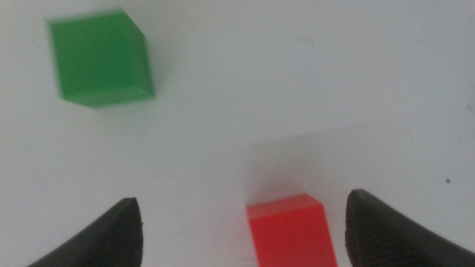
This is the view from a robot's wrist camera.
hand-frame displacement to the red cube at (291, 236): Right by 1.2 inches / down by 2.5 inches / forward by 2.8 inches.
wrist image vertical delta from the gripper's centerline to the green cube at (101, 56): Up by 1.6 inches.
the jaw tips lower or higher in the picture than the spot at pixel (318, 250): Higher.
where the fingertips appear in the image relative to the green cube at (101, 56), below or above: Below.
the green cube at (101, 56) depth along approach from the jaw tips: 4.6 inches.
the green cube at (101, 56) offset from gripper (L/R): Left by 3.5 inches.
